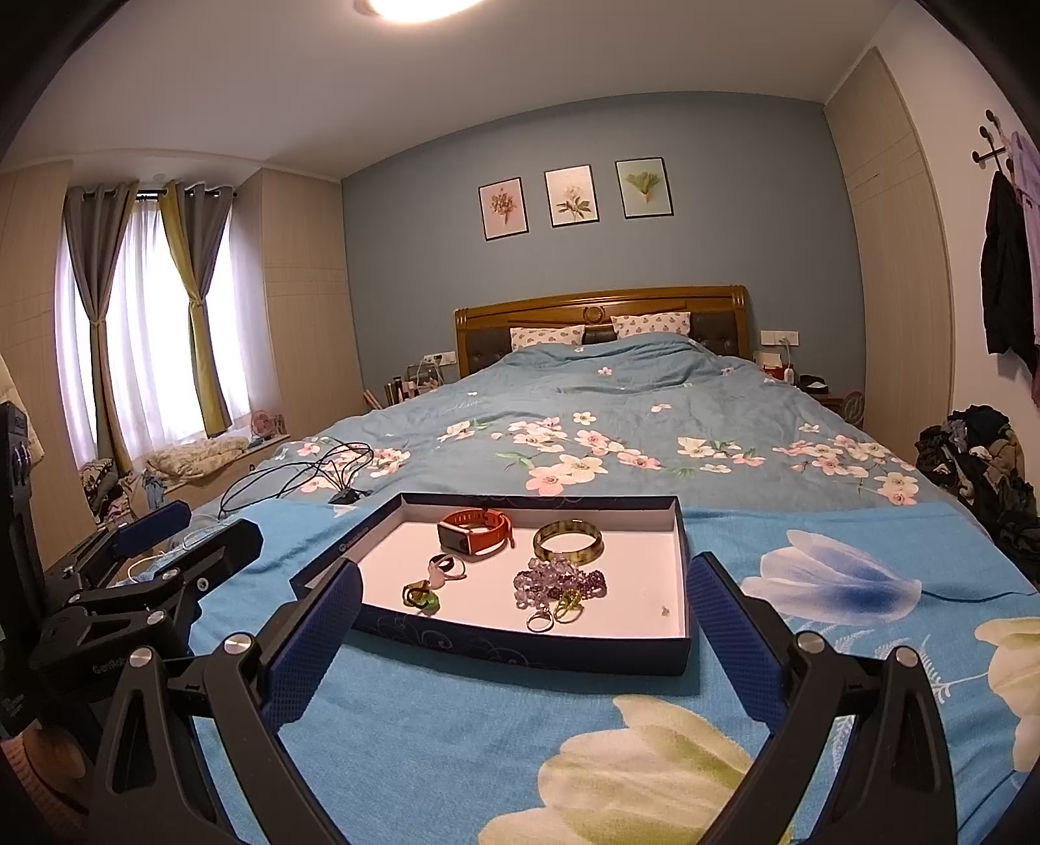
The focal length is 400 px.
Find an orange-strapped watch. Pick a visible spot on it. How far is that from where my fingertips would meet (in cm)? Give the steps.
Where the fingertips would meet: at (525, 560), depth ≈ 12.9 cm
Orange-strapped watch: at (456, 532), depth ≈ 35.3 cm
Forward = object depth - fingertip depth = 35.3 - 12.9 = 22.4 cm
Right of the fingertips ≈ -6.1 cm
Down from the fingertips ≈ 3.8 cm
Straight-line distance = √(forward² + right² + down²) = √(22.4² + (-6.1)² + 3.8²) = 23.5 cm
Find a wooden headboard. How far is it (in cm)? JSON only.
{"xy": [716, 309], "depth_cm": 194.2}
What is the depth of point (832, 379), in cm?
189.4
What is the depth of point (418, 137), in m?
2.108
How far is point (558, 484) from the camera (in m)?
0.621
